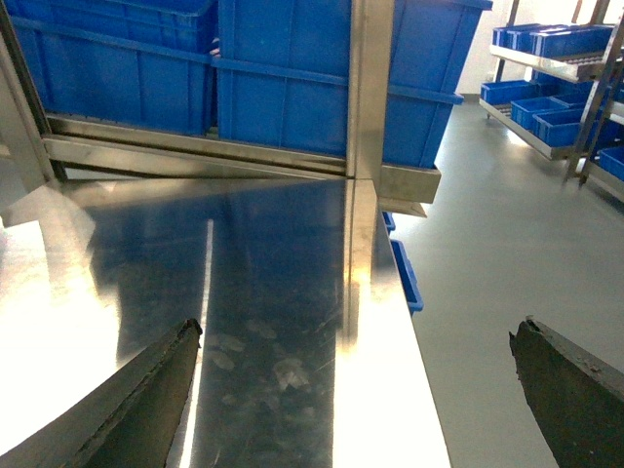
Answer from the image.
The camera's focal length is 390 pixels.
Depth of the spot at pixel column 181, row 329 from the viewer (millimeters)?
97

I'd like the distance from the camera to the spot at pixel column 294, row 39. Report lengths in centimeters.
69.8

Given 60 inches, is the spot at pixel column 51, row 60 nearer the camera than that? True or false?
True

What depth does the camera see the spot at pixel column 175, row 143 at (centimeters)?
76.2

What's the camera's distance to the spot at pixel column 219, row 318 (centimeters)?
40.8

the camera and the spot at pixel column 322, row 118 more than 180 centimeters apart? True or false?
False

